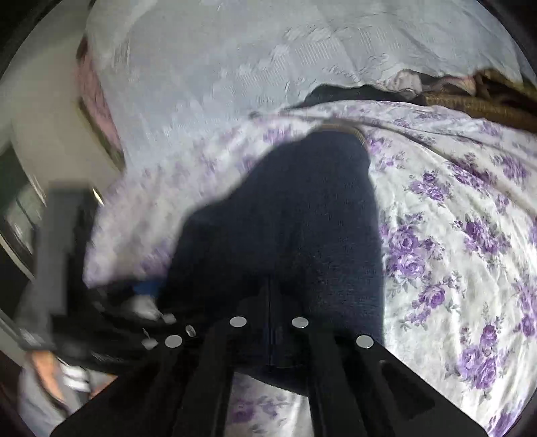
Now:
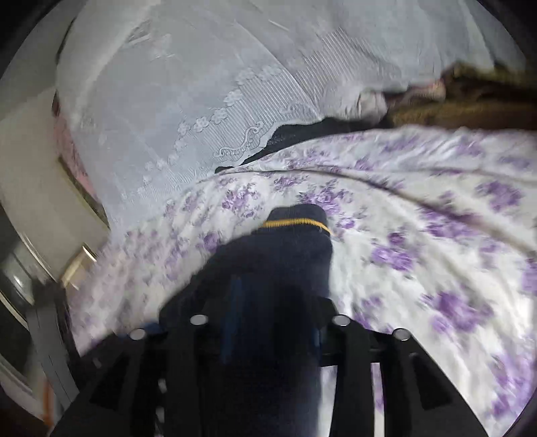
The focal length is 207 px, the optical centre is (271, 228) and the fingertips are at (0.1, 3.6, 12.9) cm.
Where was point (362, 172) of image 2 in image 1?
[400, 127]
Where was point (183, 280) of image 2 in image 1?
[219, 192]
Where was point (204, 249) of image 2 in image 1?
[244, 168]
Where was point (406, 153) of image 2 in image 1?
[438, 121]
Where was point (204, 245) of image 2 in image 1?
[244, 165]
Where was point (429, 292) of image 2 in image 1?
[458, 219]
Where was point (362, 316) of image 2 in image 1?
[406, 226]
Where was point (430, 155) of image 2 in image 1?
[458, 126]
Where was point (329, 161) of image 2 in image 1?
[370, 115]
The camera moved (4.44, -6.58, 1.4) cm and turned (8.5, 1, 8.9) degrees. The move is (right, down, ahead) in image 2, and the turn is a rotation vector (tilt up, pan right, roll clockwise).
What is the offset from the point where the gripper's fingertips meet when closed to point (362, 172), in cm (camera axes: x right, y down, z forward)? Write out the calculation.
Same point in image 1: (400, 127)
Lens distortion: too large to triangulate
Depth ≈ 24.1 cm
Right of the camera ≈ 11.8 cm
Down from the camera ≈ -7.2 cm
From the fingertips = (right, down, depth) − fingertips = (11.8, -7.2, 24.1) − (0.1, 3.6, 12.9) = (11.7, -10.8, 11.2) cm
Would the fingertips close on that exact spot? no
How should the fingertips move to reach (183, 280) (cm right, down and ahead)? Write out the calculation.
Same point in image 1: (219, 192)
Lens distortion: too large to triangulate
Depth ≈ 26.2 cm
Right of the camera ≈ -12.2 cm
Down from the camera ≈ 7.3 cm
From the fingertips = (right, down, depth) − fingertips = (-12.2, 7.3, 26.2) − (0.1, 3.6, 12.9) = (-12.3, 3.7, 13.3) cm
Would the fingertips close on that exact spot? no
